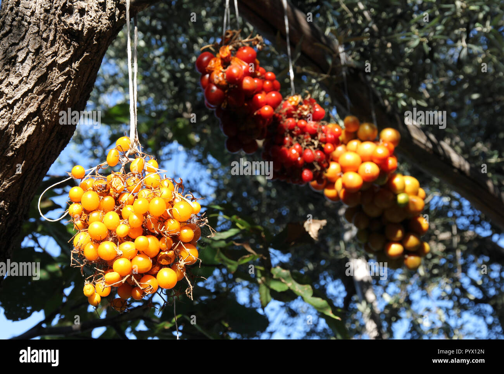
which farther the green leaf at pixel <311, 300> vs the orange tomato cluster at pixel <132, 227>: the green leaf
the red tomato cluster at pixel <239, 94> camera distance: 1.2m
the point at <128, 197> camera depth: 0.9m
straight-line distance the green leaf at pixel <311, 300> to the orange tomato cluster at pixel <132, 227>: 0.6m
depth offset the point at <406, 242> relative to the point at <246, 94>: 0.2m
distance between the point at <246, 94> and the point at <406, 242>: 0.5m
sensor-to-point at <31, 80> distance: 1.0m
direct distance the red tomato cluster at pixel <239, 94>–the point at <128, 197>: 0.4m
